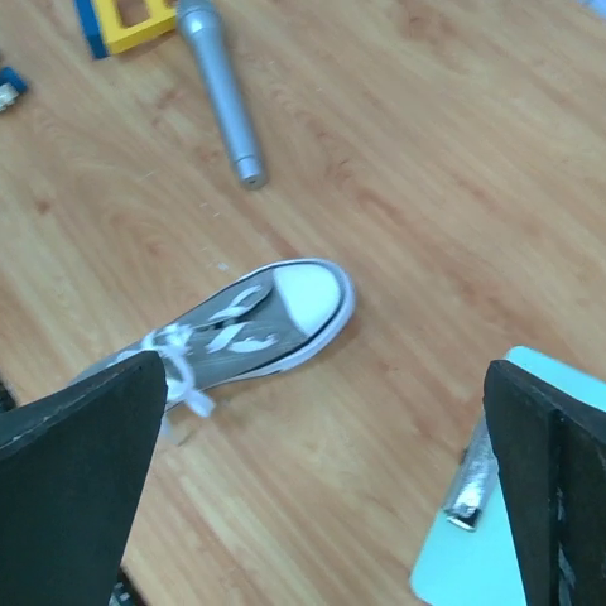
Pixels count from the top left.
Query: From the tips of the fingers, how far is it to the shoe at pixel (273, 318)? Measure in millimeters. Number only.
Result: 291
